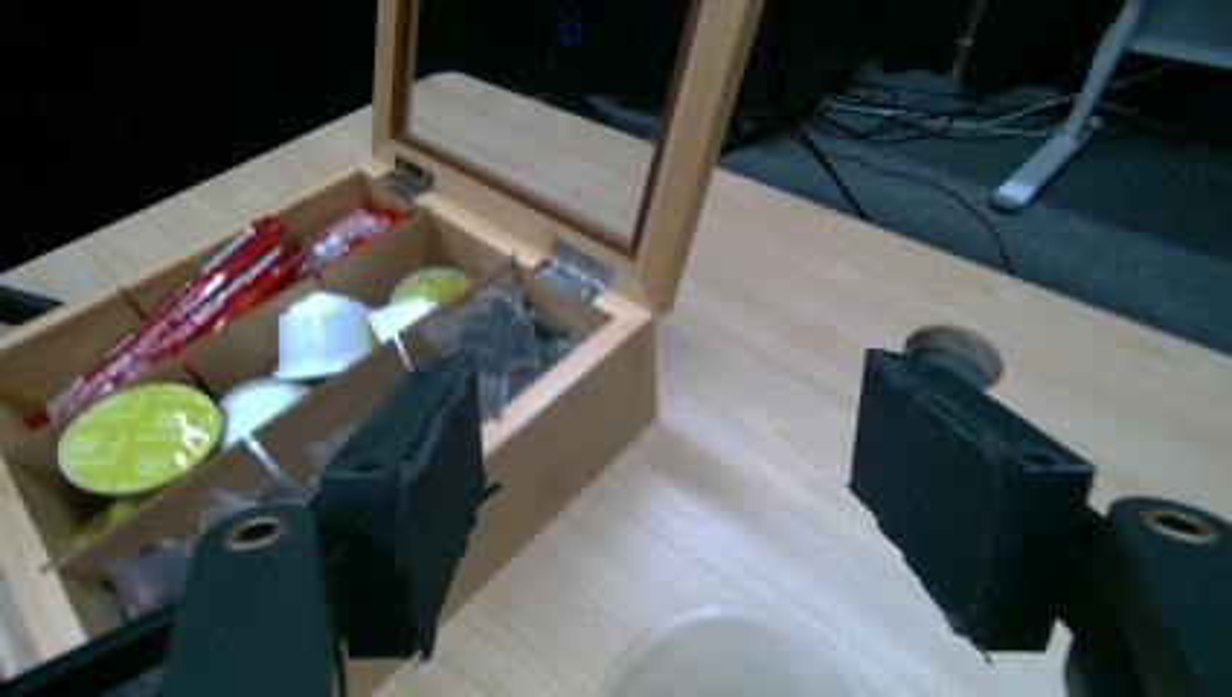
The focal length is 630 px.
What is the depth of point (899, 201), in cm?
151.2
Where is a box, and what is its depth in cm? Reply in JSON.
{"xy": [550, 222], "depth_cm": 30.2}
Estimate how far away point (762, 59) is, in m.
1.547
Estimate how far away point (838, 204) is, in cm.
152.5
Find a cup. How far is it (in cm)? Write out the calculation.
Position in the image: (323, 323)
Edges: (280, 335), (370, 335)
Span in pixels = 370 - 280 = 90 px
Real span ≈ 4.0 cm
Distance = focal length × real span / span in pixels = 630 × 4.0 / 90 = 28.0 cm
